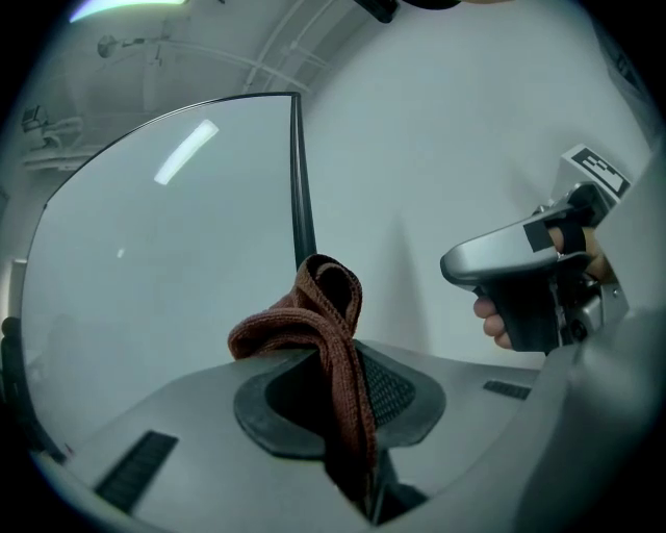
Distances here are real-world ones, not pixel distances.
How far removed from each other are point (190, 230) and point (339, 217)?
4.337 ft

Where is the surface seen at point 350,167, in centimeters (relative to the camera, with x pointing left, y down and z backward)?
(-6.7, -42.1, -61.1)

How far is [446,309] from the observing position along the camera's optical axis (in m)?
0.317

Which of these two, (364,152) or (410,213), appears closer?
(410,213)

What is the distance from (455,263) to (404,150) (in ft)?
1.660

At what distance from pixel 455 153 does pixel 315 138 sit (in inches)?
35.48

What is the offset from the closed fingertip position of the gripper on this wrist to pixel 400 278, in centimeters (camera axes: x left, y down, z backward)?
(-17.7, -1.5, -31.4)

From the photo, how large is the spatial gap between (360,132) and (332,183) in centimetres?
26.6

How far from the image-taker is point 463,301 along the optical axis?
28.9 centimetres

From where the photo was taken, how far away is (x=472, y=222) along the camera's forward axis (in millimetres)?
280

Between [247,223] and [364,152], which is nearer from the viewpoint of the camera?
[364,152]

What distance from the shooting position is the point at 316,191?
0.810 metres

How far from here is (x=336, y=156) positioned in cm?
68.8

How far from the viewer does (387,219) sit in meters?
0.465

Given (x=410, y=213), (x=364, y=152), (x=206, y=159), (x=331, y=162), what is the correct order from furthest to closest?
(x=206, y=159) → (x=331, y=162) → (x=364, y=152) → (x=410, y=213)

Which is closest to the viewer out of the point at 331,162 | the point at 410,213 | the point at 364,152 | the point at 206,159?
the point at 410,213

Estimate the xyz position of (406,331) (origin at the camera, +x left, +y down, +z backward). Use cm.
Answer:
(-19.7, 18.4, -39.3)

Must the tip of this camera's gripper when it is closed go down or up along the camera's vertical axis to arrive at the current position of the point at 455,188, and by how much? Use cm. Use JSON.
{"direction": "up", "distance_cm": 24.0}

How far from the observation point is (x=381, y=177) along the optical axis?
0.486 m

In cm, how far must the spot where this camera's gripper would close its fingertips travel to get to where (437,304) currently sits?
33.3

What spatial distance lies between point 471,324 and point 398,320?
0.194m

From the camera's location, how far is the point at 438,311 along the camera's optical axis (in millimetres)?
332

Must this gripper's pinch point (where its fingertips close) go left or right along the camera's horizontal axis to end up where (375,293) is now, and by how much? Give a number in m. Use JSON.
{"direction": "right", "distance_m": 0.121}

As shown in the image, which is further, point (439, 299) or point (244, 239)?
point (244, 239)

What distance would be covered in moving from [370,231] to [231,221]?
0.981 m

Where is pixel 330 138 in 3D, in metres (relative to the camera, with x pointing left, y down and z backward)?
(0.024, -0.706, -0.742)

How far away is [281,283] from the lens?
846 millimetres
